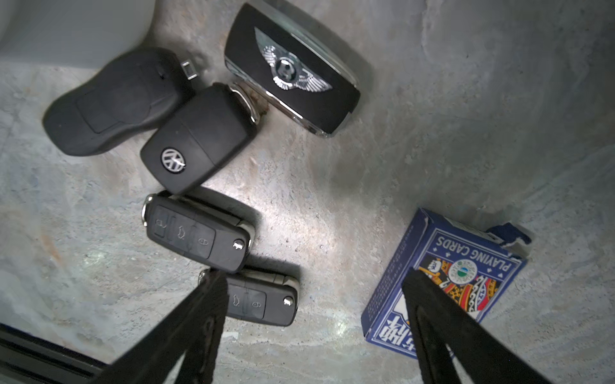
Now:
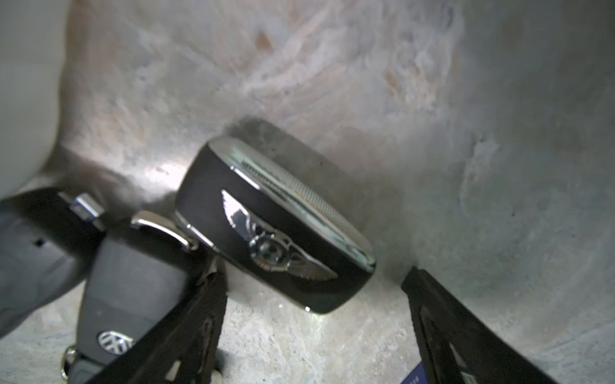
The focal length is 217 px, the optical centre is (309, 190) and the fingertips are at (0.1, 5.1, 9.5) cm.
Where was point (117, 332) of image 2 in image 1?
[178, 151]
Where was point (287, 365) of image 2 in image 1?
[305, 225]
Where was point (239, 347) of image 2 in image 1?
[267, 205]
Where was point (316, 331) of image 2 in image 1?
[325, 185]
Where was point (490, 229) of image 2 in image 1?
[451, 72]
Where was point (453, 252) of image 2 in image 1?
[425, 96]
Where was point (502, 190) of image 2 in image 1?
[454, 37]
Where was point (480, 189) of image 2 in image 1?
[437, 36]
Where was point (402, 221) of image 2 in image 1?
[381, 71]
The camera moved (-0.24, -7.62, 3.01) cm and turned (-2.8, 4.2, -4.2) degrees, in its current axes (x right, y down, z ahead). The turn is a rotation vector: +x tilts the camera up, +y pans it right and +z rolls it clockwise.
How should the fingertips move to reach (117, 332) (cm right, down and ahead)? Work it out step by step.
Match in image 1: (178, 151)
Lens distortion: small
Corrected for the turn = (178, 151) rotated by (2.8, -4.2, 4.2) degrees = (157, 127)
Shift in y = 127 - 332 = -205 px
Pixels from centre = 127 - 190 = -63 px
Depth = (focal length * move down - pixels from centre * move ahead) / shift = (217 * (-7.62) - (-63) * 3.01) / (-205) = (-1653.54 - (-189.63)) / (-205) = -1463.91 / (-205) = 7.1 cm
Right of the camera ~ -6.4 cm
Down from the camera ~ 4.4 cm
From the fingertips = (right, down, depth) - fingertips = (-6.4, 4.4, 7.1) - (0.1, 5.1, 9.5) = (-6.5, -0.7, -2.4) cm
Would closing now pinch that exact spot? no
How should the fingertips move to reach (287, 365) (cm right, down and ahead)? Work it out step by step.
Match in image 1: (305, 225)
Lens distortion: small
Corrected for the turn = (305, 225) rotated by (2.8, -4.2, 4.2) degrees = (287, 213)
Shift in y = 213 - 365 = -152 px
Pixels from centre = 213 - 190 = 23 px
Depth = (focal length * move down - pixels from centre * move ahead) / shift = (217 * (-7.62) - 23 * 3.01) / (-152) = (-1653.54 - 69.23) / (-152) = -1722.77 / (-152) = 11.3 cm
Right of the camera ~ -1.2 cm
Down from the camera ~ 8.6 cm
From the fingertips = (right, down, depth) - fingertips = (-1.2, 8.6, 11.3) - (0.1, 5.1, 9.5) = (-1.3, 3.5, 1.8) cm
Would closing now pinch that exact spot? no
